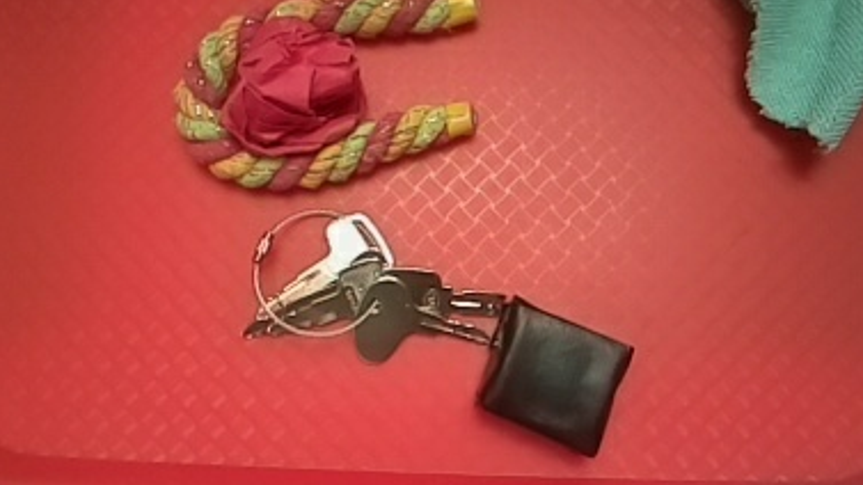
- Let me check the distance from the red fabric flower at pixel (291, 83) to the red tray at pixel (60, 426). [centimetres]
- It's about 15.9 centimetres.
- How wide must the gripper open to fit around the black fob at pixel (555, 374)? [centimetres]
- The black fob at pixel (555, 374): about 4.6 centimetres.
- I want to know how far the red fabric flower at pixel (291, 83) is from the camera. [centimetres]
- Around 27.8 centimetres.
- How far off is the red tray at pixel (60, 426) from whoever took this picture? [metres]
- Depth: 0.290 metres.
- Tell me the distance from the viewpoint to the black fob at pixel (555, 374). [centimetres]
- 26.8 centimetres, roughly.
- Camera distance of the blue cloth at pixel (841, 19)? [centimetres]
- That's 27.8 centimetres.
